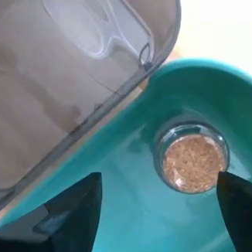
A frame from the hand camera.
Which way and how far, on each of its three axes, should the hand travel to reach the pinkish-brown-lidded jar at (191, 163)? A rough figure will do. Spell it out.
Right: sixteen millimetres; up: two millimetres; forward: fifteen millimetres

